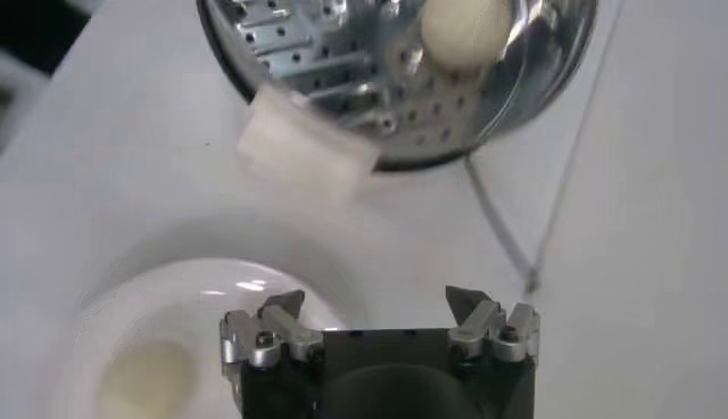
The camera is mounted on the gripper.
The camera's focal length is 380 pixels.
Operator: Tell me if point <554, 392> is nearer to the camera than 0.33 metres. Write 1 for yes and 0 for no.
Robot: 0
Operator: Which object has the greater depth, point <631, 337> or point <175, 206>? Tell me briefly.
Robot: Farther: point <631, 337>
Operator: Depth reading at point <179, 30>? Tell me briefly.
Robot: I'd estimate 0.415 metres.
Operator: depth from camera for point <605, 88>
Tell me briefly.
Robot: About 0.566 metres from the camera.
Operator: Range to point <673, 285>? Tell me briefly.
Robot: I'd estimate 0.562 metres.
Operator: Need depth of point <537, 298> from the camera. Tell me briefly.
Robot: About 0.501 metres.
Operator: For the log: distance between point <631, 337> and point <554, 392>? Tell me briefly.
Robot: 0.150 metres
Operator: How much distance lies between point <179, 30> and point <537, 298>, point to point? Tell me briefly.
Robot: Looks like 0.549 metres.
